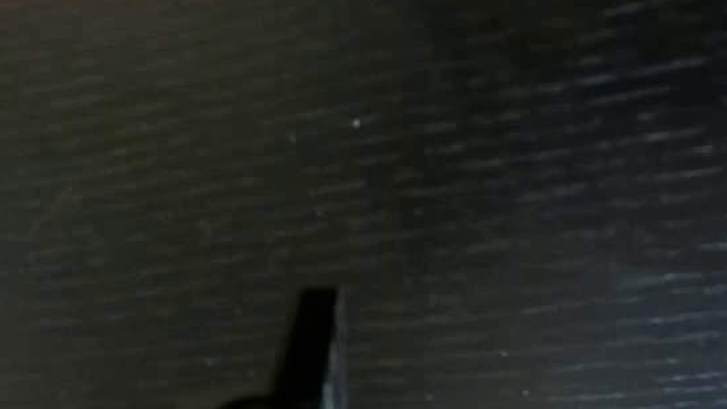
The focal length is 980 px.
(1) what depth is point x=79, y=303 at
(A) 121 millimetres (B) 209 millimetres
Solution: (B)
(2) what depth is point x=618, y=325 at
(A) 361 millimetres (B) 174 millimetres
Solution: (B)
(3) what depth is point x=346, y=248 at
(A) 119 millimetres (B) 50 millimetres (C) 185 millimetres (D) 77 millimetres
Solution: (C)
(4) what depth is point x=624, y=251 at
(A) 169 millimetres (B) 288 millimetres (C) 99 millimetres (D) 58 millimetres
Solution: (A)
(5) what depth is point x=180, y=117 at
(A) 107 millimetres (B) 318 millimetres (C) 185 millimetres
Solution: (C)
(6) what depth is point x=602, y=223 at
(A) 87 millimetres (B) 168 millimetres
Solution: (B)
